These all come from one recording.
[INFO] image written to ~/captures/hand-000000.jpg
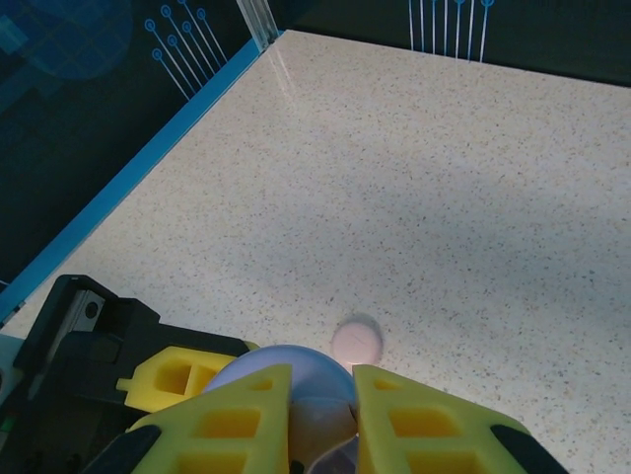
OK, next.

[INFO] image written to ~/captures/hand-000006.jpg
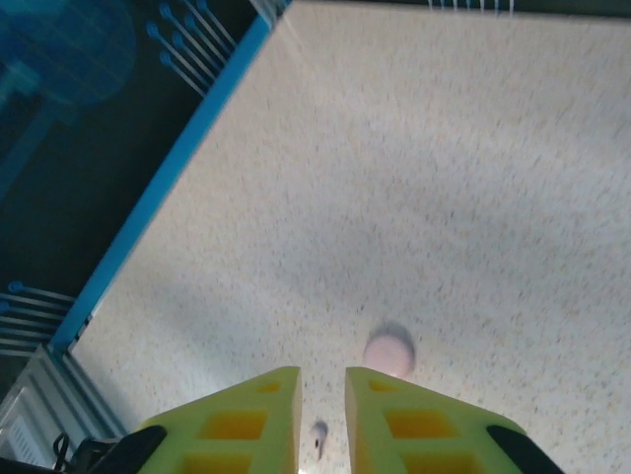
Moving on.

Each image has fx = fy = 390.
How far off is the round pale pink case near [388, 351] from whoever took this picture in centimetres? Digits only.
38.0
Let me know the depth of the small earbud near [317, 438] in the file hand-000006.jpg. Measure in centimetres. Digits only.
39.9
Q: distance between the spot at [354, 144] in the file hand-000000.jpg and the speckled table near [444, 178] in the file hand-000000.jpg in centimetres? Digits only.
13.6
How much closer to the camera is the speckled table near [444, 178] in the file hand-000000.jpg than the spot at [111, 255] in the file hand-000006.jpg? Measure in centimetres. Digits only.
20.3
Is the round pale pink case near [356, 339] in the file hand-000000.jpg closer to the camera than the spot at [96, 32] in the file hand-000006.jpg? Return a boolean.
True
